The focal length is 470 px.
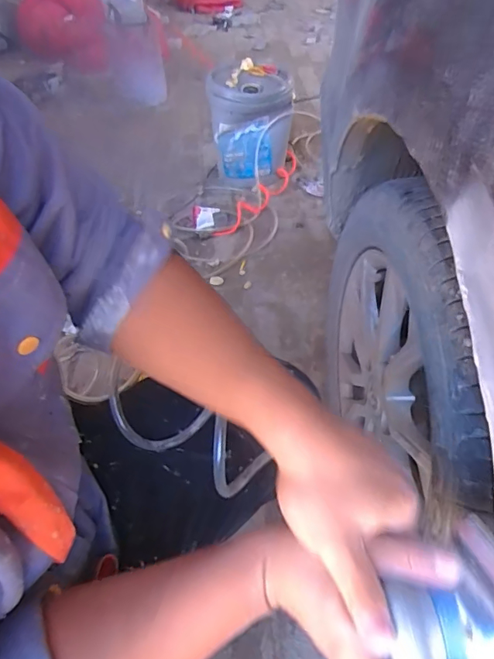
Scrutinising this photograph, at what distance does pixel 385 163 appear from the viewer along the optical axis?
0.736 meters

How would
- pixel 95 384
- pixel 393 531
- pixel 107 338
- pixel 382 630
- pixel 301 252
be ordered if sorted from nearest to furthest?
1. pixel 382 630
2. pixel 393 531
3. pixel 107 338
4. pixel 95 384
5. pixel 301 252

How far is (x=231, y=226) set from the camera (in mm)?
1539

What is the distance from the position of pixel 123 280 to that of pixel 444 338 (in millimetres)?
294

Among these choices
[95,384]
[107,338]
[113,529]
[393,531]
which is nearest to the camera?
[393,531]

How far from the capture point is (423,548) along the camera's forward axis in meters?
0.305

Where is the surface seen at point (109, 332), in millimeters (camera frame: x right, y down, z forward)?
(-113, 2, 388)

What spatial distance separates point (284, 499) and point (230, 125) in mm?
1473

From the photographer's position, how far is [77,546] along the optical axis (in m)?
0.420

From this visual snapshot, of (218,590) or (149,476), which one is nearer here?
(218,590)

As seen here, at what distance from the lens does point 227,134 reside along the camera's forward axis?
1582 millimetres

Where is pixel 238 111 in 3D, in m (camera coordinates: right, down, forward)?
(-0.029, -0.708, 1.512)

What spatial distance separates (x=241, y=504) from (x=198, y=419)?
10.7cm

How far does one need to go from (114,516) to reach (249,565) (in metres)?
0.206

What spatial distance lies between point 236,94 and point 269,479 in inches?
53.11

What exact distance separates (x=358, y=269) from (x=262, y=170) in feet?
3.471

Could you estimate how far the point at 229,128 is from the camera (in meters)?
1.567

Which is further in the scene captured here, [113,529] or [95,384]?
[95,384]

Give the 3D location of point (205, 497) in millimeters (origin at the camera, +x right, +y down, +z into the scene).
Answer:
(-45, 181, 509)

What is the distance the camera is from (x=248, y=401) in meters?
0.338

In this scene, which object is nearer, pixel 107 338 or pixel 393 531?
pixel 393 531

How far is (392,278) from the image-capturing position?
2.038ft

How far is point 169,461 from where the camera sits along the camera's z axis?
52.8cm
